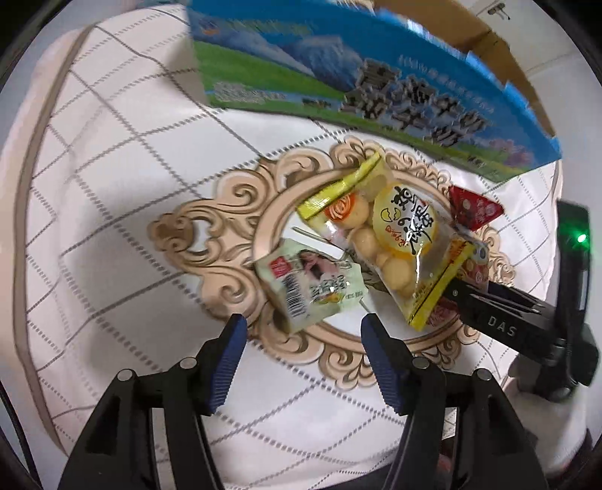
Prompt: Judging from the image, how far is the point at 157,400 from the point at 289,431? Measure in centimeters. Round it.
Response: 13 centimeters

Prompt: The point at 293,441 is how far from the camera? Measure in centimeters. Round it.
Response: 13 centimeters

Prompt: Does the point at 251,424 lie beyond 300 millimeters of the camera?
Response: No

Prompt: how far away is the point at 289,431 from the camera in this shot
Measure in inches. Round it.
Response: 5 inches

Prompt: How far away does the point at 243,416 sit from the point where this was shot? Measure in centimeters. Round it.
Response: 13 centimeters

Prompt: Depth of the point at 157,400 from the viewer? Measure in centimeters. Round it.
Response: 5 centimeters

